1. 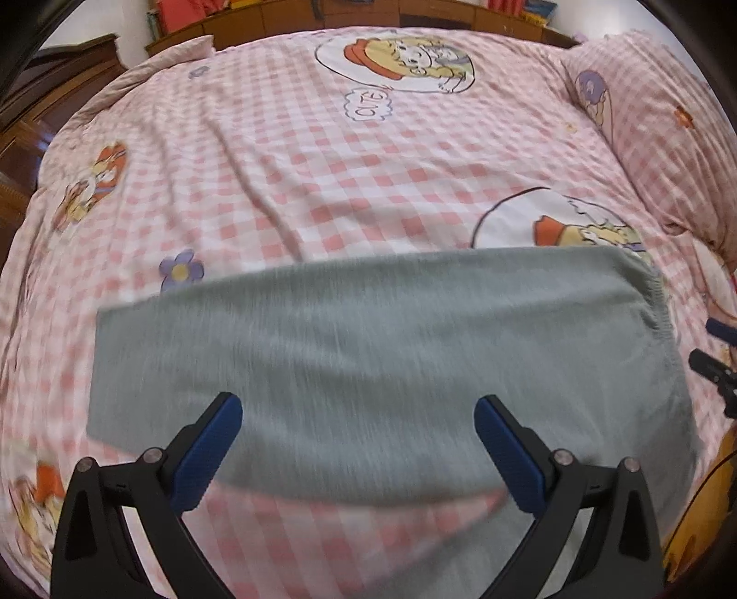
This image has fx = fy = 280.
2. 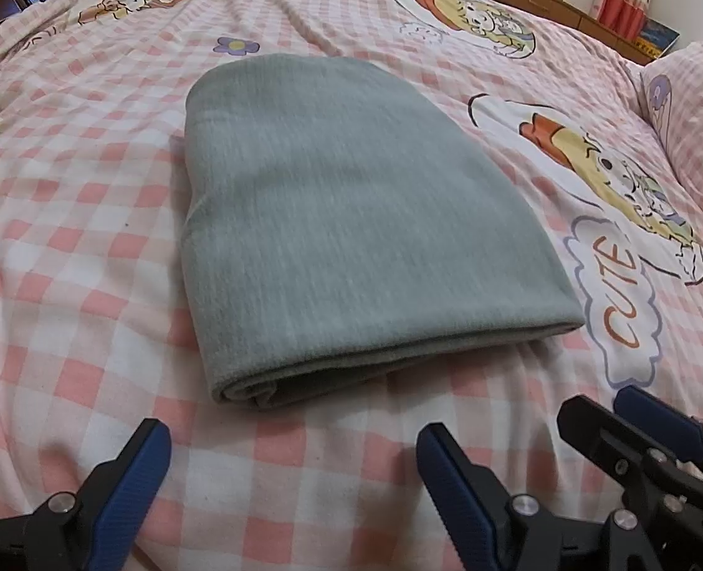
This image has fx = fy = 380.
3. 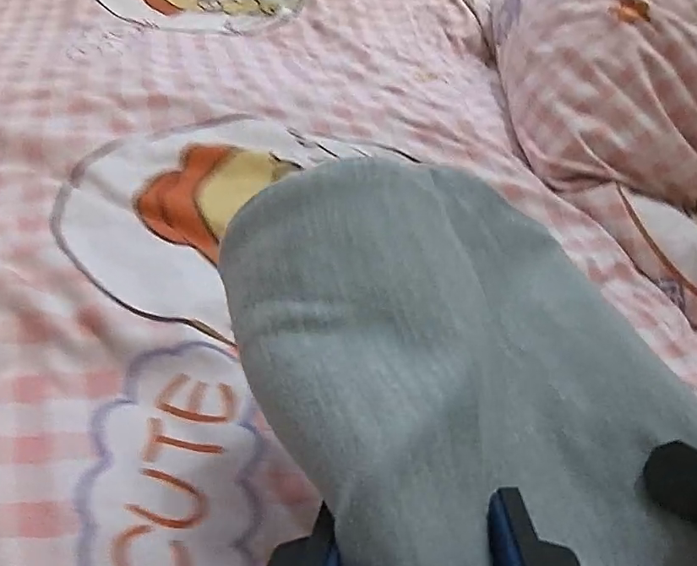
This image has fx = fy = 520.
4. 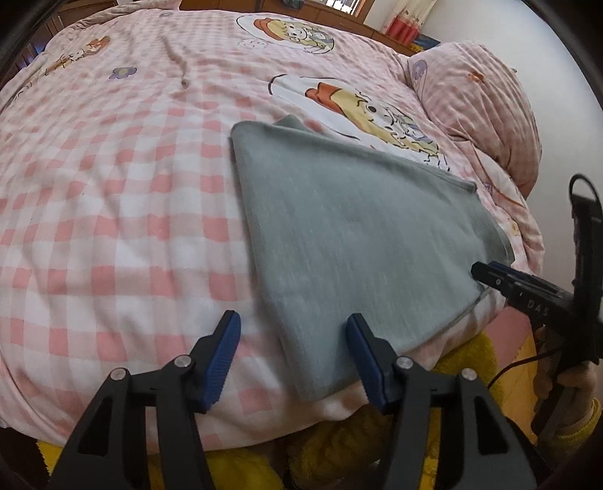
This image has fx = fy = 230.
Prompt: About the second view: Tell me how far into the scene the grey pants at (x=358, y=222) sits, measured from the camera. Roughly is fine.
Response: 14 cm

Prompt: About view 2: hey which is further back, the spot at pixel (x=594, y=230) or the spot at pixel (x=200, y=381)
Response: the spot at pixel (x=594, y=230)

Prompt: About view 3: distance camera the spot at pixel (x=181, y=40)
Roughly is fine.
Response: 59 cm

